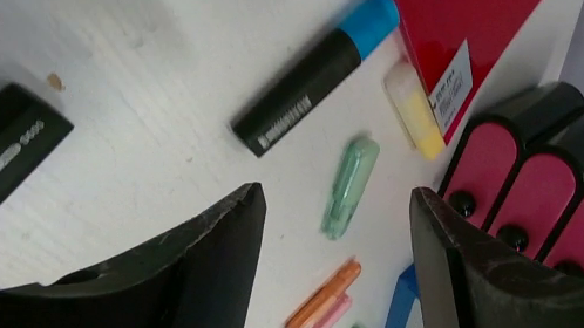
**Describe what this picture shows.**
A gripper's two dark fingers reach over a pale surface scattered with small colorful items, including a black stick with one bright end, a translucent greenish piece, and dark pink and black objects at the right.

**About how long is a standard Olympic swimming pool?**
An Olympic swimming pool is 50 meters long.

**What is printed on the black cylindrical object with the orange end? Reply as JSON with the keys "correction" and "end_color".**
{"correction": "The end of the black cylindrical object is blue, not orange.", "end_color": "blue"}

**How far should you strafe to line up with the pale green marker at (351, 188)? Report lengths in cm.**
right by 0.5 centimeters

